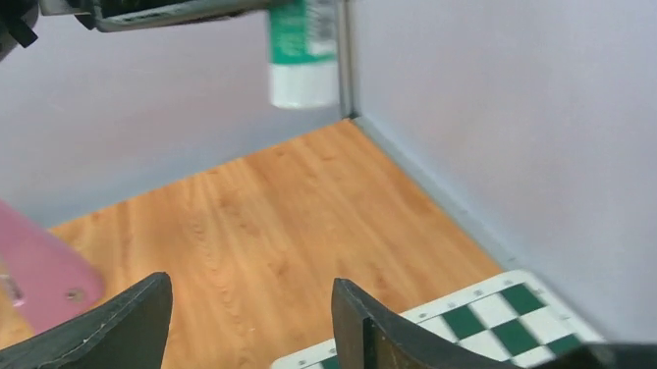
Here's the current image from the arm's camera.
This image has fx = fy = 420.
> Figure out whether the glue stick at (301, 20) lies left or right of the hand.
right
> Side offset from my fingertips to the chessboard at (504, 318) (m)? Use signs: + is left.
-0.270
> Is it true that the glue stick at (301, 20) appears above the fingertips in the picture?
yes
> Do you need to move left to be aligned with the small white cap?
no
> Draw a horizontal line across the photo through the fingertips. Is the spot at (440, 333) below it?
yes
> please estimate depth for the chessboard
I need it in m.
0.466
